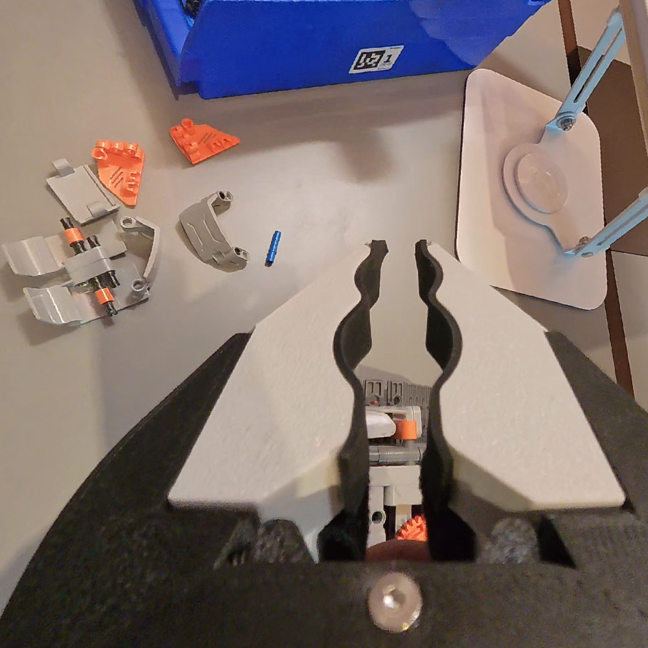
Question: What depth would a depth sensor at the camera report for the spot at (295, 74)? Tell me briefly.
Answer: The spot at (295, 74) sits about 33.2 cm away.

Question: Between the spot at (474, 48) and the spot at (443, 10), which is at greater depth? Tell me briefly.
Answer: That's the spot at (474, 48).

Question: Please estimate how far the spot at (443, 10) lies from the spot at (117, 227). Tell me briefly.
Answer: I get 26.8 cm.

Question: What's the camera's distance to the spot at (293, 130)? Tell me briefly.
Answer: The spot at (293, 130) sits about 34.9 cm away.

